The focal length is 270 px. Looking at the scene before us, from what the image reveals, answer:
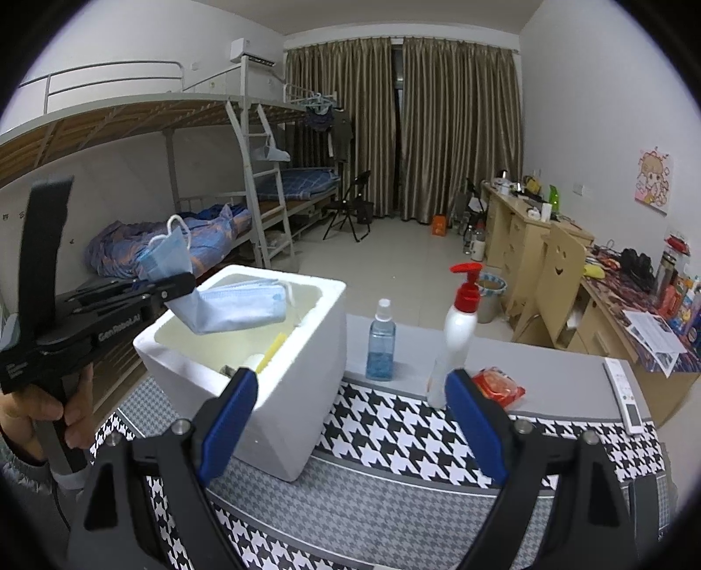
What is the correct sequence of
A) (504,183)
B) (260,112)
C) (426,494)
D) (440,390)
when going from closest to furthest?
(426,494), (440,390), (260,112), (504,183)

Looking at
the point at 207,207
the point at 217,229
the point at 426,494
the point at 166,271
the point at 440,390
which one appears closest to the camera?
the point at 166,271

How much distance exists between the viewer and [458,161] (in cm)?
300.7

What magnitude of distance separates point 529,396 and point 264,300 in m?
0.397

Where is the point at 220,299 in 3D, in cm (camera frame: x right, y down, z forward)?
(-12.3, 0.1, 23.2)

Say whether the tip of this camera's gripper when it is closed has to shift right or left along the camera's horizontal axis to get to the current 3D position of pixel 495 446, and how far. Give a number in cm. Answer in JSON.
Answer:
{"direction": "right", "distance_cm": 4.3}

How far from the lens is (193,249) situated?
1.249 meters

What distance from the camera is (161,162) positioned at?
1760mm

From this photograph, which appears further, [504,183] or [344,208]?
[344,208]

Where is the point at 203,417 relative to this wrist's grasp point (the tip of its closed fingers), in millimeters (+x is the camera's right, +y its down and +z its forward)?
(-52, 4, -54)

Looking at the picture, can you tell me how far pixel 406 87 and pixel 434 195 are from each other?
1583 mm

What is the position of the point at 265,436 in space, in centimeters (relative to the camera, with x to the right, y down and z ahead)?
(-6.4, 10.3, 17.6)

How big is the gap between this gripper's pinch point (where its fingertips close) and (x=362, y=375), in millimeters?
274

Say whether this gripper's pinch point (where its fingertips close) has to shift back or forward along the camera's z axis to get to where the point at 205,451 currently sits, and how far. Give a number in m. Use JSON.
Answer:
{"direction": "back", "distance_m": 0.067}

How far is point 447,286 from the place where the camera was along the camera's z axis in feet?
6.892

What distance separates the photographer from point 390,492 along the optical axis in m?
0.236

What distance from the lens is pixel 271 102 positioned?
1748 millimetres

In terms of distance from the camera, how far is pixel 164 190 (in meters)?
1.893

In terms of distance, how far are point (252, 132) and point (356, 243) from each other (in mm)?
2075

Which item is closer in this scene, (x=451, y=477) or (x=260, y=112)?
(x=451, y=477)

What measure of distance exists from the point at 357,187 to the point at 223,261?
1.796 metres

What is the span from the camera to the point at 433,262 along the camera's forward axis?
2486 millimetres

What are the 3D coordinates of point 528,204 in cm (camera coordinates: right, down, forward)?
(151.8, -81.0, 183.5)

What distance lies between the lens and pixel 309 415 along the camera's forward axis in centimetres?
25.4

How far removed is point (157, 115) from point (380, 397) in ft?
6.800

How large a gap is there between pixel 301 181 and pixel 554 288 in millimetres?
3058

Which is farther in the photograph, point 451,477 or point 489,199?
point 489,199
